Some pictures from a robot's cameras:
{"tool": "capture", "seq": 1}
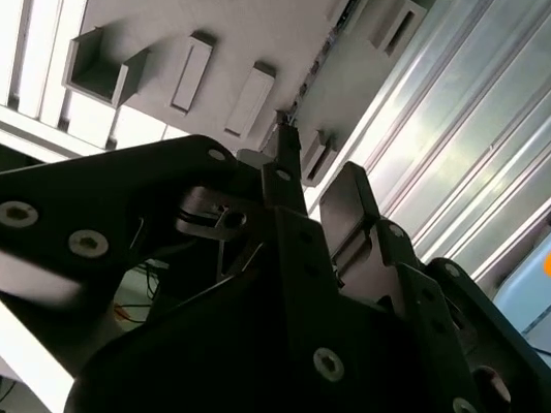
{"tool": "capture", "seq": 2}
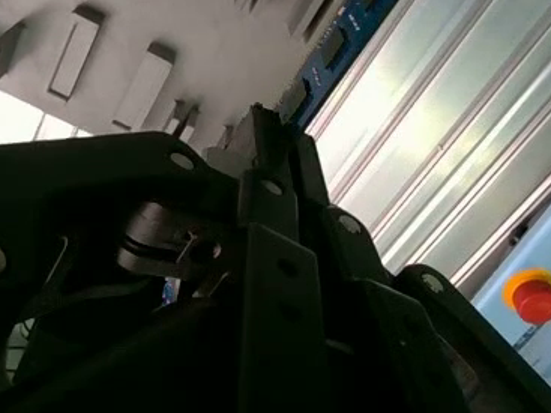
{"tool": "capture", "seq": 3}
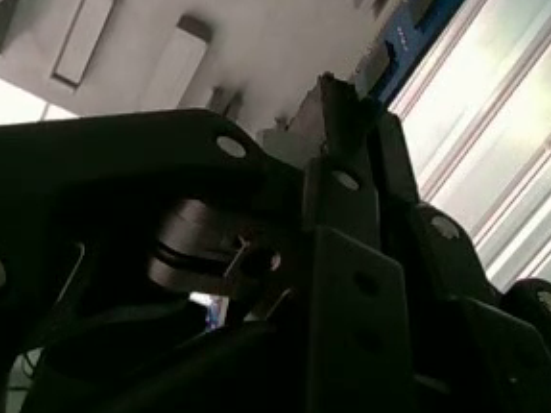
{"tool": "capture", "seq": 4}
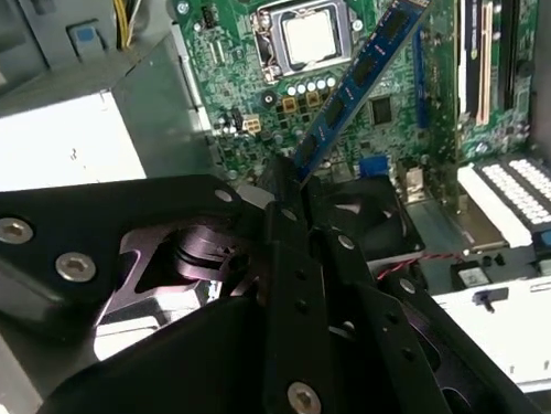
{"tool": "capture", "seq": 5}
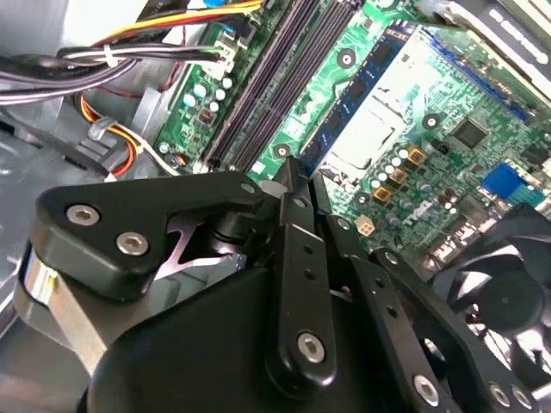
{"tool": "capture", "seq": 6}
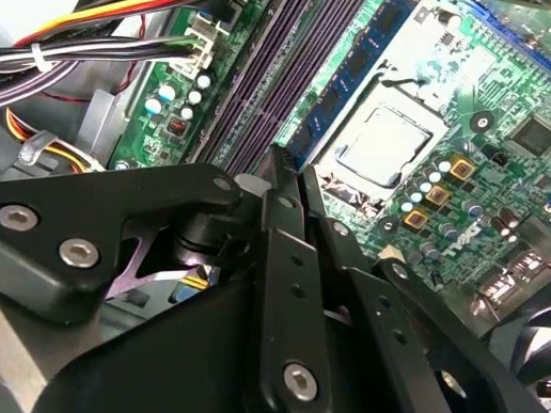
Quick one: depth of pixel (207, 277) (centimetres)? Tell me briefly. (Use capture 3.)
Depth: 11.2 centimeters.

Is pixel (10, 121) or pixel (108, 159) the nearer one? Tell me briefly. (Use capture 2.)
Closer: pixel (108, 159)

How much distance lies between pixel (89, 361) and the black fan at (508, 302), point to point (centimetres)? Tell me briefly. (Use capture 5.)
Close to 21.0 centimeters.

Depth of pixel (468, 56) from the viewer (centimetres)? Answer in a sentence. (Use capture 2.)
That's 36.7 centimeters.

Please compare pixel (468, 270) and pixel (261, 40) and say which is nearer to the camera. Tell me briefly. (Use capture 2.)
Going with pixel (261, 40).

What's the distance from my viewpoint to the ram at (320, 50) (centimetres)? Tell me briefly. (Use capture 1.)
Roughly 27.8 centimeters from the viewpoint.

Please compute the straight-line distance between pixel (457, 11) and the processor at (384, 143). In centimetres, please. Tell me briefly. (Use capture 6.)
About 6.6 centimeters.

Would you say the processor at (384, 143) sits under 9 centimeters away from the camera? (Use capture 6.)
no

